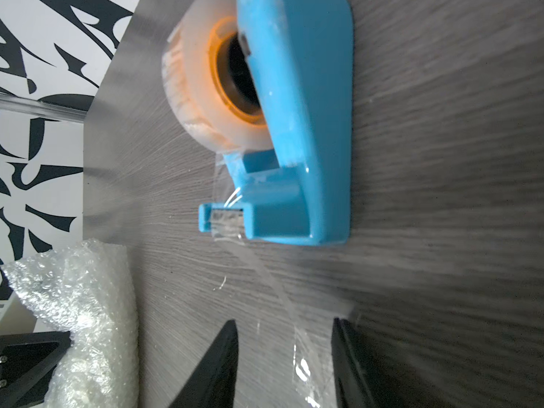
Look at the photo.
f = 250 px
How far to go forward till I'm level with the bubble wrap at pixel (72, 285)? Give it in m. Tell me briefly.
0.117 metres from the fingertips.

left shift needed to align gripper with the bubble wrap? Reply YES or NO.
YES.

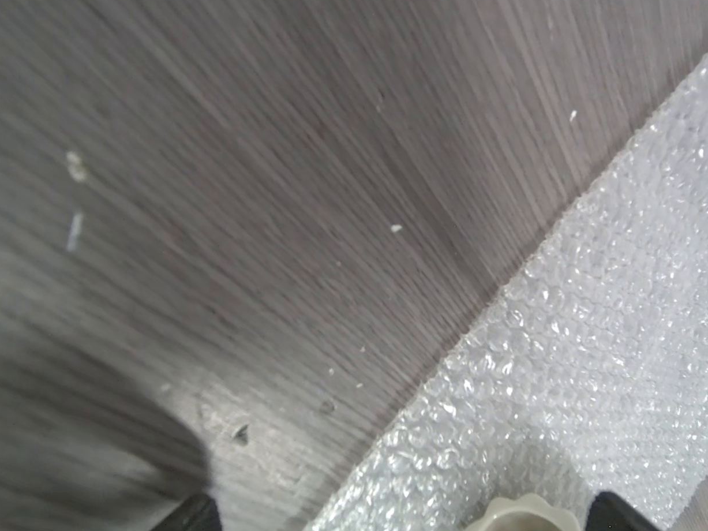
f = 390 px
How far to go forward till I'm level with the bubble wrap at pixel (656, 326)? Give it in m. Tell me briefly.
0.104 metres from the fingertips.

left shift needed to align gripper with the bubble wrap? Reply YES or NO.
NO.

